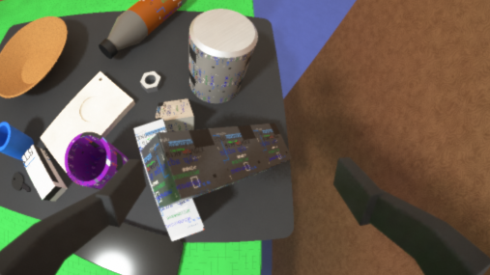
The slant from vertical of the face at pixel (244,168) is 54 deg.
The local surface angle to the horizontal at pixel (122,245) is 0 deg.
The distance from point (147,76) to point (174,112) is 3 inches.
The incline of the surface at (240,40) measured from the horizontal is 0 deg.
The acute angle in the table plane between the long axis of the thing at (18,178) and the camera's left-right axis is 16 deg.
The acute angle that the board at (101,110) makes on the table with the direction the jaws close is 55 deg.
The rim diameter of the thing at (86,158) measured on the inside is 2 inches.
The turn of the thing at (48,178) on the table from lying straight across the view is 41 deg.
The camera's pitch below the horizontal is 68 deg.
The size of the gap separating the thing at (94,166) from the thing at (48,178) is 2 inches.
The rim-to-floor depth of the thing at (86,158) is 3 inches.
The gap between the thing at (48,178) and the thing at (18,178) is 1 inch.
